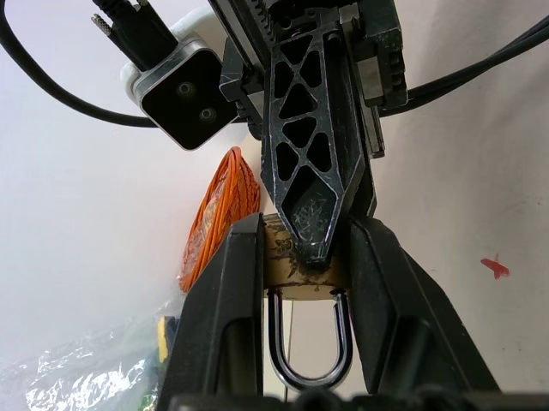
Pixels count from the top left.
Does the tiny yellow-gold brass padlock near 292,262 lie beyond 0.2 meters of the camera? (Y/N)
N
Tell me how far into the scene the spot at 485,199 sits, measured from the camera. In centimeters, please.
In this image, the depth of the spot at 485,199 is roughly 18.7 centimeters.
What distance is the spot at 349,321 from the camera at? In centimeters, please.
The spot at 349,321 has a depth from the camera of 8.6 centimeters.
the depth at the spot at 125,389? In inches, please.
The distance between the lens and the spot at 125,389 is 17.9 inches.
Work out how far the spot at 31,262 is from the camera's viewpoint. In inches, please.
The spot at 31,262 has a depth from the camera of 22.9 inches.
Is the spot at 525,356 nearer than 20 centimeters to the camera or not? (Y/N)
Y
